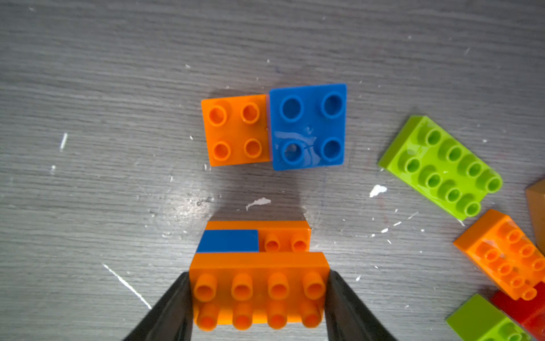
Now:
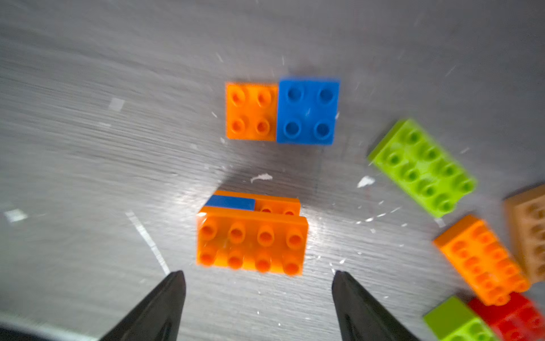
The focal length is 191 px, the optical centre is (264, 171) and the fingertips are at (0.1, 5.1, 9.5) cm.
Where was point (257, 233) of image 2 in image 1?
[267, 285]
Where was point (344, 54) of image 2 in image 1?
[341, 48]
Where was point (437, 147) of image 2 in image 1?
[461, 144]
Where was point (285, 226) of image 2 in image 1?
[301, 271]
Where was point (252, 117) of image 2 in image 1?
[238, 137]
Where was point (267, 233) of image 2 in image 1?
[280, 285]
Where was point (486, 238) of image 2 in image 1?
[514, 235]
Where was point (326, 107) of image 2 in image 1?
[334, 119]
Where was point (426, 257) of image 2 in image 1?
[447, 259]
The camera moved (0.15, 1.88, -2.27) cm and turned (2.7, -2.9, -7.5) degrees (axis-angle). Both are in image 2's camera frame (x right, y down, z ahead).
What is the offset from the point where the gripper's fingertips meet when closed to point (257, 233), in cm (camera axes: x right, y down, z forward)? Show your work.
In image 1: (267, 285)
Lens distortion: small
With the camera's turn undone = (267, 285) rotated by (-2.7, 2.9, 7.5) degrees = (261, 298)
Disparity in y = 298 - 233 = 65 px
Pixels from centre = 298 - 171 = 127 px
Depth = (focal length * move down - pixels from centre * move ahead) / disparity = (191 * 1.88 - 127 * (-2.27)) / 65 = (359.08 - (-288.29)) / 65 = 647.37 / 65 = 10.0 cm
Right of the camera ≈ -0.4 cm
Down from the camera ≈ 3.0 cm
Offset = (right, down, depth) - fingertips = (-0.4, 3.0, 10.0) - (0.1, 5.1, 9.5) = (-0.5, -2.1, 0.5) cm
Between the fingers? maybe
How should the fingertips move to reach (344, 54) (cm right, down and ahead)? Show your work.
In image 1: (341, 48)
Lens distortion: small
With the camera's turn undone = (341, 48) rotated by (-2.7, 2.9, 7.5) degrees = (365, 69)
Disparity in x = 365 - 344 = 21 px
Pixels from centre = 365 - 264 = 101 px
Depth = (focal length * move right - pixels from centre * move ahead) / disparity = (191 * 0.15 - 101 * (-2.27)) / 21 = (28.65 - (-229.27)) / 21 = 257.92 / 21 = 12.3 cm
Right of the camera ≈ 5.1 cm
Down from the camera ≈ -7.0 cm
Offset = (right, down, depth) - fingertips = (5.1, -7.0, 12.3) - (0.1, 5.1, 9.5) = (5.0, -12.1, 2.8) cm
Between the fingers? no
